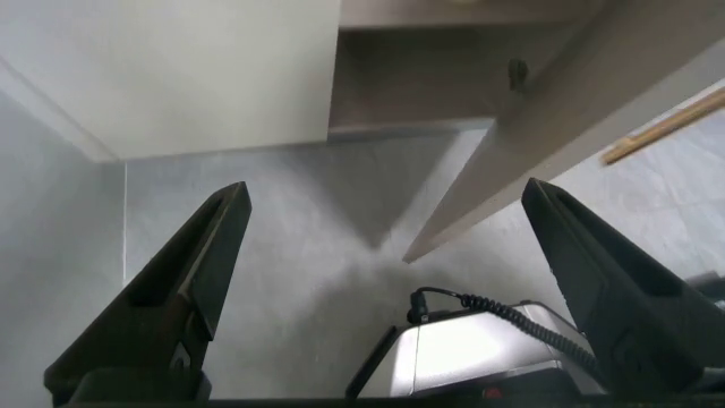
camera-nearest of the spot at (701,160) and the spot at (322,101) - The spot at (322,101)
distance camera to the spot at (16,196) - 46 centimeters
distance camera to the spot at (27,50) - 40 centimeters
less depth (the spot at (406,164) vs the spot at (356,336)) - The spot at (356,336)
